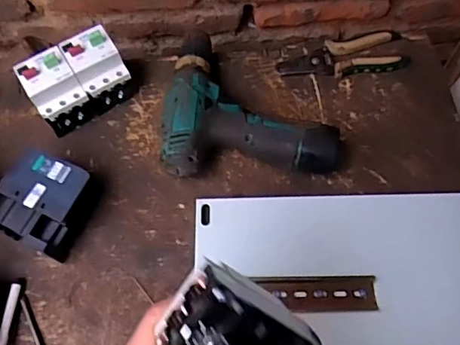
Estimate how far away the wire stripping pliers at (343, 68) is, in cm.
61.5
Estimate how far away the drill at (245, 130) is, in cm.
56.2
